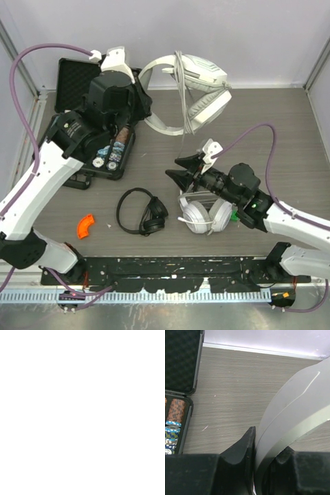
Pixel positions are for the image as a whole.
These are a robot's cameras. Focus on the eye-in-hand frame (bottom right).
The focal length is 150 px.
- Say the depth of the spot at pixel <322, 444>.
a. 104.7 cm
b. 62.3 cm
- b
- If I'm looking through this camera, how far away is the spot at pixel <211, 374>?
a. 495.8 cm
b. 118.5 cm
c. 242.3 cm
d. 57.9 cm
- d
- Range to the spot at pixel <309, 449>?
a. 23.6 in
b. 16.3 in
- a
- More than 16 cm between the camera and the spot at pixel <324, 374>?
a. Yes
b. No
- b
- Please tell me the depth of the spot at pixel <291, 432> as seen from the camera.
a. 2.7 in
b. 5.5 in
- a
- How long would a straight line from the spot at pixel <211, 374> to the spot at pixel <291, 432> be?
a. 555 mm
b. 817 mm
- a
